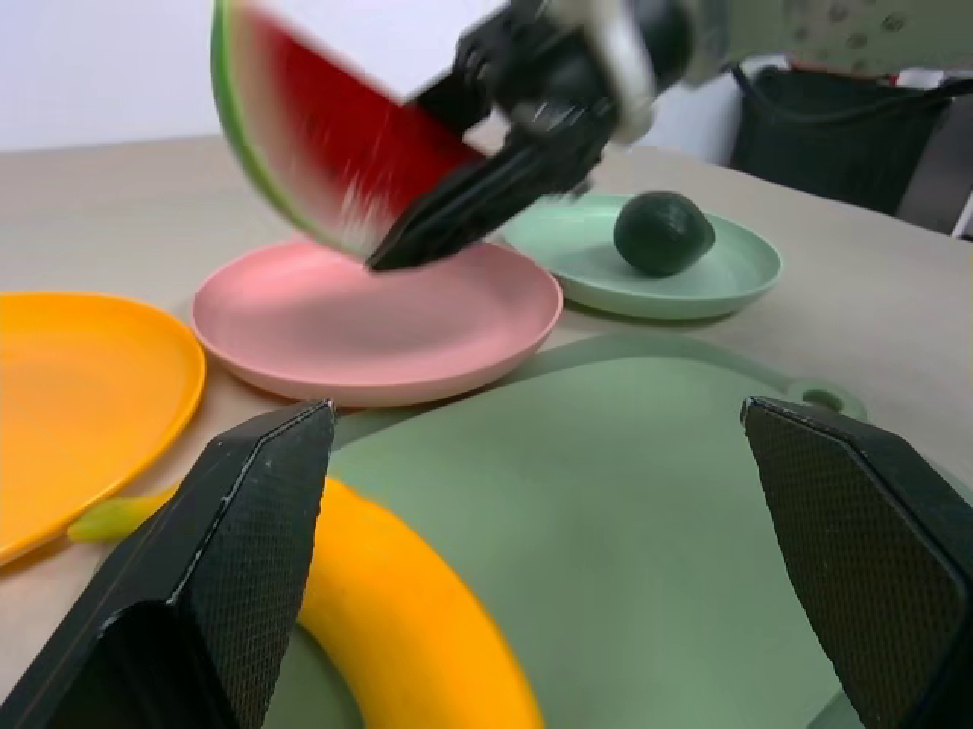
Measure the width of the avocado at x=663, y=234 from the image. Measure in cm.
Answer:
5.6
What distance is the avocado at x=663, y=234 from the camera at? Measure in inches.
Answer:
15.3
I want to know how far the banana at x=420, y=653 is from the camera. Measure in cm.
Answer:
13.7
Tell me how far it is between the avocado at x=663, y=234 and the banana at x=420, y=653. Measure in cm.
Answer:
32.0
